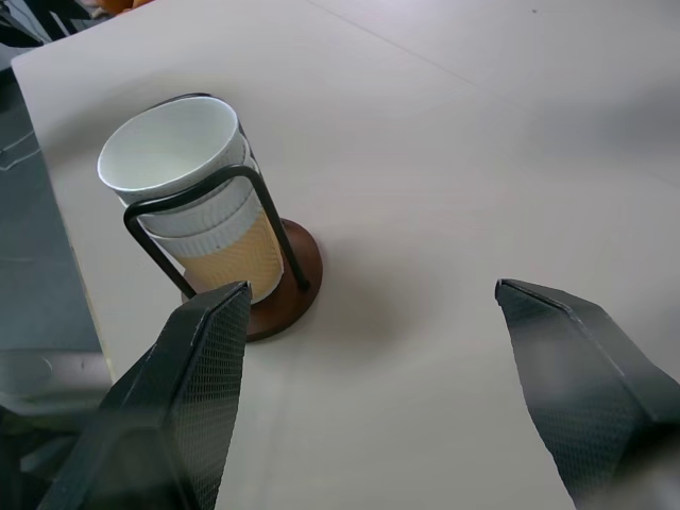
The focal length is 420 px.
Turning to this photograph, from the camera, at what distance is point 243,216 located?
22.3 cm

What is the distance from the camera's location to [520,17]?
427mm

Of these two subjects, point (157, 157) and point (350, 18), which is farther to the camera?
point (350, 18)

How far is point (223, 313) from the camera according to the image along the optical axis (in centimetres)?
8.0

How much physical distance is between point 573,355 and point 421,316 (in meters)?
0.192

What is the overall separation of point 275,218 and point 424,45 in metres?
0.304

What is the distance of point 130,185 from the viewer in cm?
19.5

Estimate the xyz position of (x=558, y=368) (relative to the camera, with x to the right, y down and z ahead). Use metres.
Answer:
(0.039, 0.020, 0.075)

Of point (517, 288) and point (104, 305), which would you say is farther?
point (104, 305)

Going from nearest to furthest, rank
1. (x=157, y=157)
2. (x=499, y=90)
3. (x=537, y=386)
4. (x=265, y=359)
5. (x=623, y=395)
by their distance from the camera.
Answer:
(x=623, y=395) → (x=537, y=386) → (x=157, y=157) → (x=265, y=359) → (x=499, y=90)

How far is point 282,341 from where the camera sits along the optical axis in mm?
274

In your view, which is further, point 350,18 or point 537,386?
point 350,18

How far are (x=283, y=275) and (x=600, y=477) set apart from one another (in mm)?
246

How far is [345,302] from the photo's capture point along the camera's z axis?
28.2cm

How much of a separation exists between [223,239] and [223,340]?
0.493 feet

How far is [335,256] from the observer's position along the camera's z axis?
0.997 feet

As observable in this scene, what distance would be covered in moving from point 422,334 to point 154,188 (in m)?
0.168

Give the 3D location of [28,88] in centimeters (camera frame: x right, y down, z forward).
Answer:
(-43.7, -23.6, 58.2)

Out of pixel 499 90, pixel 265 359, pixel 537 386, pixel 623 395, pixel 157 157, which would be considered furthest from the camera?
pixel 499 90

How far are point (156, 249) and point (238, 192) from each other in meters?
0.051

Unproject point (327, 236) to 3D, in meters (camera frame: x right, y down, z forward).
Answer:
(-0.008, -0.015, 0.314)

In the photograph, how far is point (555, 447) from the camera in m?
0.076

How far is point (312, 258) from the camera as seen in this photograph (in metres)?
0.303
